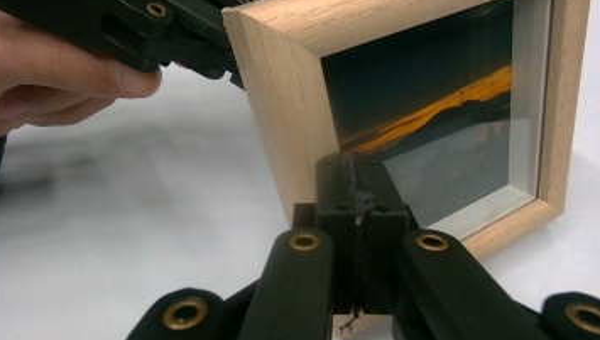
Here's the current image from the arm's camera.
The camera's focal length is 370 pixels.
Is the surface at (572,237) nearer the camera than the surface at (538,44) is? Write 1 for yes and 0 for no. 0
Tell me how far it is between the dark sunset photograph at (425,124) and the surface at (418,327). No need to be exact. roughly 9 cm
Estimate the distance from the camera to the dark sunset photograph at (425,124). No need to be exact. roughly 14 cm
I'm trying to figure out if the surface at (526,259) or the surface at (418,327) is closer to the camera. Which? the surface at (418,327)
Checking: how far is the surface at (85,148) from my camera right now? No need to be exact. roughly 23 cm
